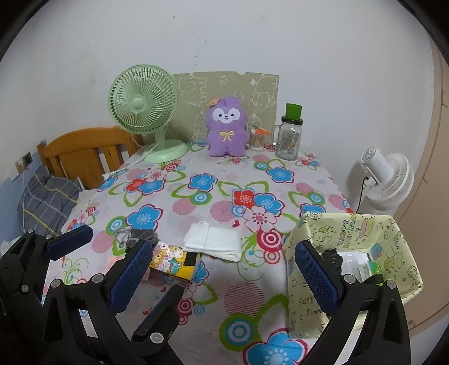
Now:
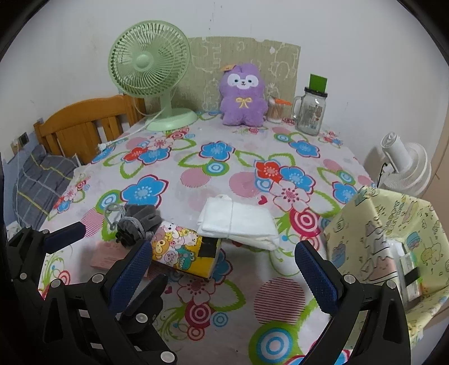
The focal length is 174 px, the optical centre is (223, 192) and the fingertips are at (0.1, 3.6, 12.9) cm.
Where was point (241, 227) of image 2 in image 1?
[212, 245]
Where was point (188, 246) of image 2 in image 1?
[176, 258]
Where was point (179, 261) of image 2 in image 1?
[170, 268]
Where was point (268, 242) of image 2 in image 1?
[233, 256]
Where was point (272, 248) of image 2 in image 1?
[236, 259]
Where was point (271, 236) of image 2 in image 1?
[235, 251]
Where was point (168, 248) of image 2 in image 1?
[163, 259]
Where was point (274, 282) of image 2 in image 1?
[239, 285]
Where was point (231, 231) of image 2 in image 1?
[205, 247]
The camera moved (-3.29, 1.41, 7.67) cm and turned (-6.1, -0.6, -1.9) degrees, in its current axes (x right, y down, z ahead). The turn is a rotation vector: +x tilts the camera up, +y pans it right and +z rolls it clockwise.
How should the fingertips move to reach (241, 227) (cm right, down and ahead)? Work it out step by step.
Match in image 1: (212, 245)
Lens distortion: small
With the camera's turn undone = (212, 245) rotated by (6.1, 0.6, 1.9) degrees = (213, 225)
Disparity in x = 213 − 241 = -28 px
Pixels from centre = 213 − 223 = -10 px
Depth = (focal length × move right − pixels from centre × move ahead) / disparity = (174 × (-3.29) − (-10) × 7.67) / (-28) = (-572.46 − (-76.7)) / (-28) = -495.76 / (-28) = 17.7 cm
Right of the camera ≈ 1.9 cm
Down from the camera ≈ 3.7 cm
Offset = (right, down, depth) − fingertips = (1.9, 3.7, 17.7) − (0.1, 3.6, 12.9) = (1.8, 0.1, 4.8) cm
Would closing now pinch that exact spot? no
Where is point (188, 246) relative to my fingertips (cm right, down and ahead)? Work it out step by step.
Match in image 1: (176, 258)
Lens distortion: too large to triangulate
Estimated depth ≈ 17.6 cm
Right of the camera ≈ -3.7 cm
Down from the camera ≈ 5.7 cm
Offset = (right, down, depth) − fingertips = (-3.7, 5.7, 17.6) − (0.1, 3.6, 12.9) = (-3.8, 2.1, 4.7) cm
Would closing now pinch that exact spot? no
